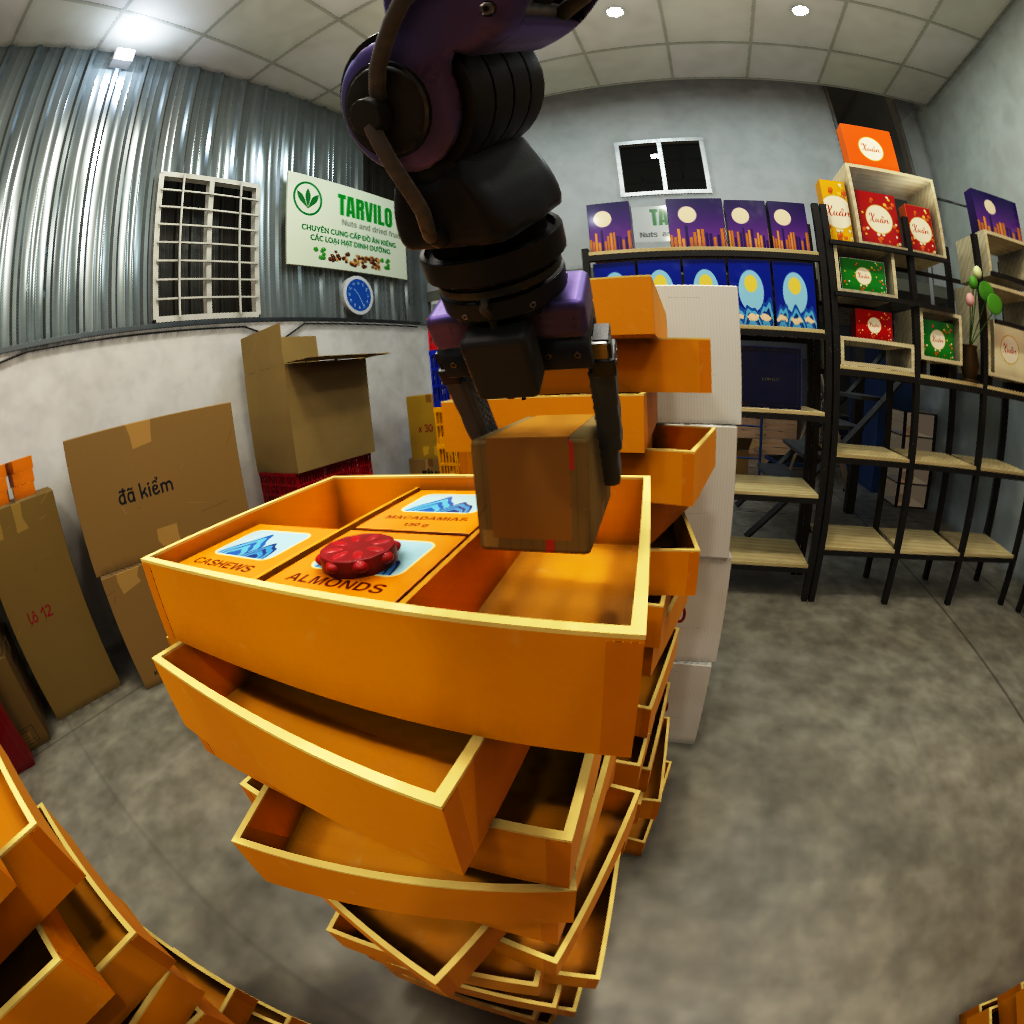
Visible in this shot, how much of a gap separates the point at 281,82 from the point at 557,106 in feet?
7.623

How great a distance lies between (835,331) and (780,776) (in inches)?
68.99

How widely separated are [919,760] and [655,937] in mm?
1008

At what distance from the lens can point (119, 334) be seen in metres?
1.600

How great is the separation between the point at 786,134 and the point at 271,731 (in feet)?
14.508

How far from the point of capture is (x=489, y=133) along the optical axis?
126 millimetres

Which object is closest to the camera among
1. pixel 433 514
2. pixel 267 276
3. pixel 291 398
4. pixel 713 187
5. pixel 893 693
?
pixel 433 514

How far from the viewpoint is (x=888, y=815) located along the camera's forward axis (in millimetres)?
713

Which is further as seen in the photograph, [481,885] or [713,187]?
[713,187]

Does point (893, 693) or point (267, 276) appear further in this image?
point (267, 276)

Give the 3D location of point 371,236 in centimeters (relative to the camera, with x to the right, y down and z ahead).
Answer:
(-115.4, -226.3, 307.6)

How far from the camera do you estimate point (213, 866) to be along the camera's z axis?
2.433 feet

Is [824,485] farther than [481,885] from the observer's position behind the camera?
Yes

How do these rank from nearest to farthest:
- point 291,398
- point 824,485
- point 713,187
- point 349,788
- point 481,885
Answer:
point 349,788
point 481,885
point 824,485
point 291,398
point 713,187

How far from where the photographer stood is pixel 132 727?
1190 mm

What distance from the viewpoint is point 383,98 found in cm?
10.2

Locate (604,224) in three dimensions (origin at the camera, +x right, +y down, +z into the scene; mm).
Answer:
(426, -1324, 1740)

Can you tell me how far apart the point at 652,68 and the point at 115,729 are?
512.3cm

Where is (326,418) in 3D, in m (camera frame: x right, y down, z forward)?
(-1.061, -0.535, 2.376)

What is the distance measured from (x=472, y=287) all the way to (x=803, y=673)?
5.958 ft

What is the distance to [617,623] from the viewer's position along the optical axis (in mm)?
311

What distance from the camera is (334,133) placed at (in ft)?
8.296

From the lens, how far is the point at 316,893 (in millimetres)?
271
